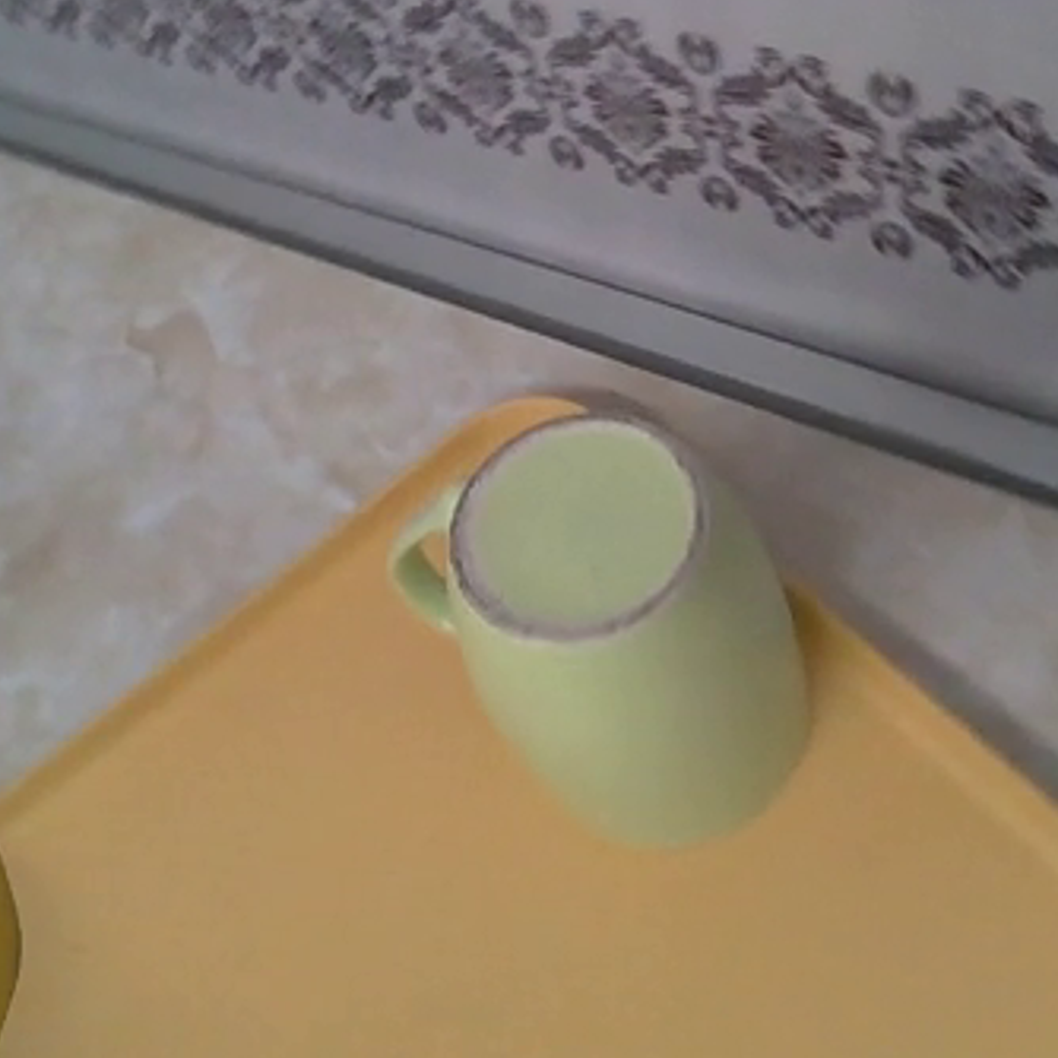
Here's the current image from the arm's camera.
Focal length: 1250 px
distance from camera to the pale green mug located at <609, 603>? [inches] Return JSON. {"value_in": 10.1}
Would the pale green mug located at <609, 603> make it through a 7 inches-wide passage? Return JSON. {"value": true}
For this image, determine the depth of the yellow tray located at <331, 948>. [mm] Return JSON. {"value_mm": 329}
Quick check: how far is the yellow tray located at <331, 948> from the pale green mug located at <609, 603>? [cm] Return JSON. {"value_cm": 14.6}
